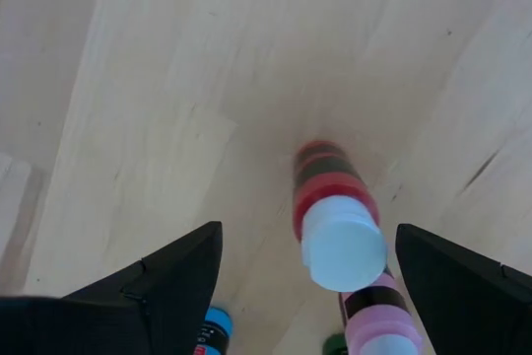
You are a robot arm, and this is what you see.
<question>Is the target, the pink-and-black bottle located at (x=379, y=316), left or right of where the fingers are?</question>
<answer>Right</answer>
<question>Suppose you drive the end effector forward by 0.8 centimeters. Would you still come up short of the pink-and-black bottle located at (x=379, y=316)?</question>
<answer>Yes</answer>
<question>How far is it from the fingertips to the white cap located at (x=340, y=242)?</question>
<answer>~13 millimeters</answer>
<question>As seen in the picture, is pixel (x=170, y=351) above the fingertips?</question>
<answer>No</answer>
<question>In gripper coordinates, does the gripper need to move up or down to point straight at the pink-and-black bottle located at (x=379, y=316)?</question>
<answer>Down</answer>
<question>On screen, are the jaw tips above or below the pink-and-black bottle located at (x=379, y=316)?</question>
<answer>Above</answer>
